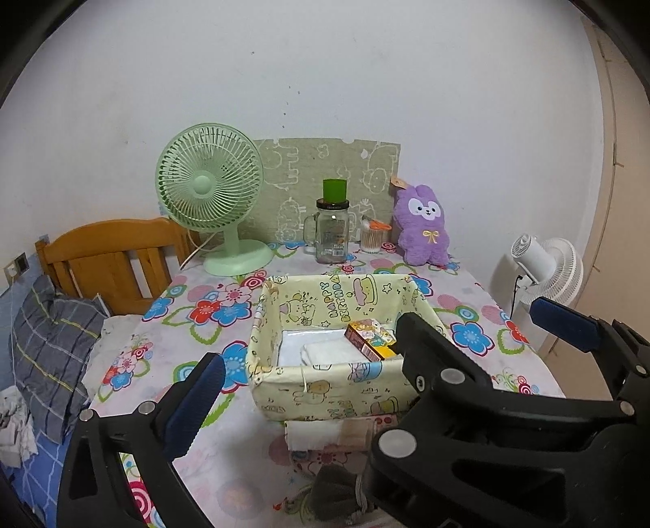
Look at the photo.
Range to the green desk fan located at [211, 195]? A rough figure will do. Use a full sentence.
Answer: The green desk fan located at [211, 195] sits 39 cm from the camera.
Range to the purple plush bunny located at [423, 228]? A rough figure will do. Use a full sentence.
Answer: The purple plush bunny located at [423, 228] sits 55 cm from the camera.
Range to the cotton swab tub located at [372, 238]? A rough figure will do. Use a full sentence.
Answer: The cotton swab tub located at [372, 238] sits 61 cm from the camera.
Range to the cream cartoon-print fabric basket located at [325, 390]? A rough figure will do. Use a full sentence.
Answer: The cream cartoon-print fabric basket located at [325, 390] sits 20 cm from the camera.
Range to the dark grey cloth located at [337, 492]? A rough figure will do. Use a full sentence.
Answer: The dark grey cloth located at [337, 492] sits 15 cm from the camera.
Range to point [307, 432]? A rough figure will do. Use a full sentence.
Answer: Point [307, 432] sits 21 cm from the camera.
